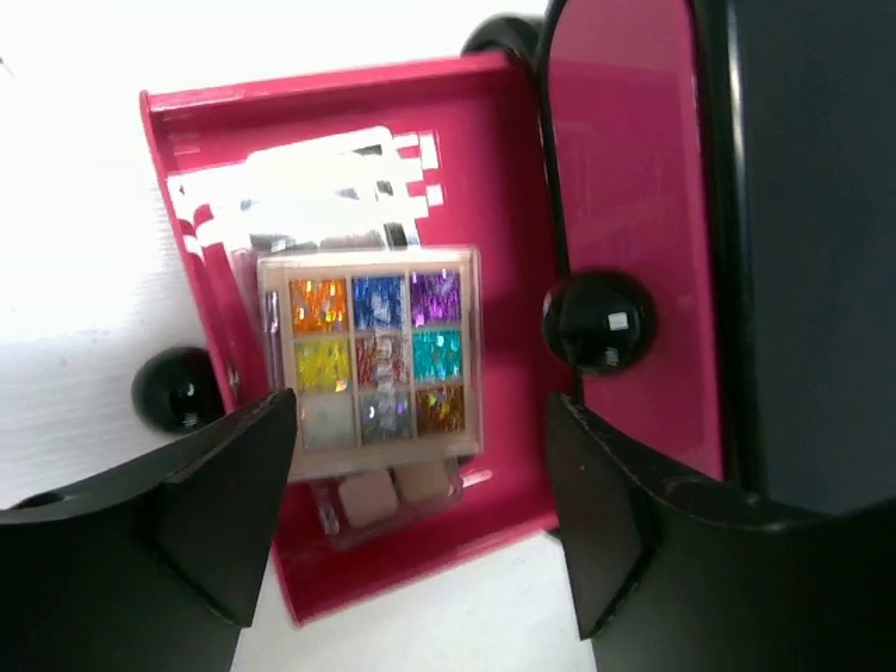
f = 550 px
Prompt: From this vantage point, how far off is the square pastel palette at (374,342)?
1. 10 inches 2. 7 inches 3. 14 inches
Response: 2.

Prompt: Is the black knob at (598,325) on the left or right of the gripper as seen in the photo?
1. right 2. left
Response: 1.

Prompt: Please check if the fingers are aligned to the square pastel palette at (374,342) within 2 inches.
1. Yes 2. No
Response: 1.

